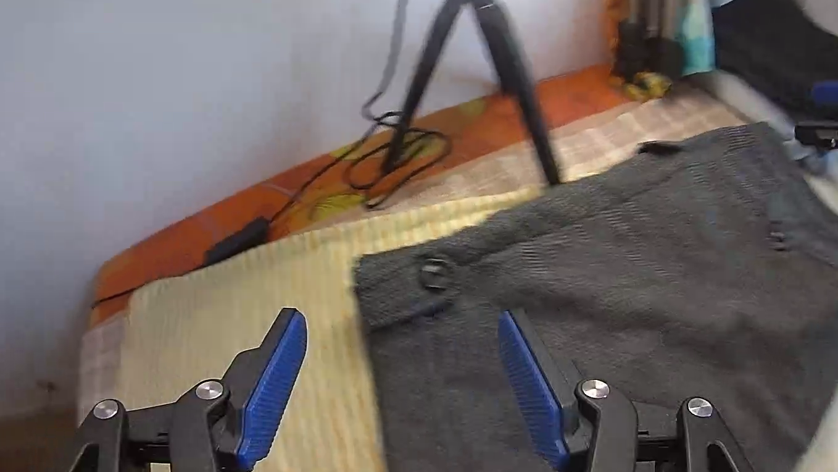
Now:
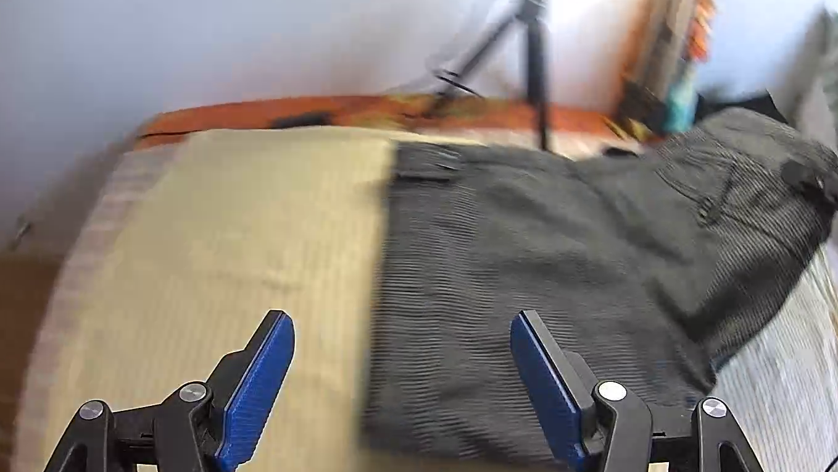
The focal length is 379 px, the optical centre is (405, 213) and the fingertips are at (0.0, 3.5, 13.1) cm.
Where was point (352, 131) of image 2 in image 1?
[304, 240]
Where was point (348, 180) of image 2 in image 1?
[318, 321]
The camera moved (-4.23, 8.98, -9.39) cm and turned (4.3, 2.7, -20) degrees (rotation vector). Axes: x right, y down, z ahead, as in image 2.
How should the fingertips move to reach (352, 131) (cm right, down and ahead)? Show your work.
In image 1: (304, 240)
Lens distortion: small
Without the rotation = (304, 240) rotated by (-4.3, -2.7, 20) degrees = (276, 229)
Parallax in y = 229 - 131 = 98 px
Pixels from centre = 229 - 213 = 16 px
Depth = (focal length × move down - pixels from centre × move ahead) / parallax = (379 × 8.98 - 16 × (-9.39)) / 98 = (3403.42 - (-150.24)) / 98 = 3553.66 / 98 = 36.3 cm
Right of the camera ≈ -5.2 cm
Down from the camera ≈ -8.0 cm
Offset = (right, down, depth) - fingertips = (-5.2, -8.0, 36.3) - (0.0, 3.5, 13.1) = (-5.2, -11.5, 23.2) cm
Between the fingers? no
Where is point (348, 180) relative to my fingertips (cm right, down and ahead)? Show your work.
In image 1: (318, 321)
Lens distortion: small
Without the rotation = (318, 321) rotated by (-4.3, -2.7, 20) degrees = (259, 313)
Parallax in y = 313 - 180 = 133 px
Pixels from centre = 313 - 213 = 100 px
Depth = (focal length × move down - pixels from centre × move ahead) / parallax = (379 × 8.98 - 100 × (-9.39)) / 133 = (3403.42 - (-939)) / 133 = 4342.42 / 133 = 32.6 cm
Right of the camera = (x - centre x) × depth / focal length = (348 - 405) × 32.6 / 379 = -4.9 cm
Down from the camera = (y - centre y) × depth / focal length = (180 - 213) × 32.6 / 379 = -2.8 cm
Offset = (right, down, depth) - fingertips = (-4.9, -2.8, 32.6) - (0.0, 3.5, 13.1) = (-4.9, -6.3, 19.5) cm
Between the fingers? no
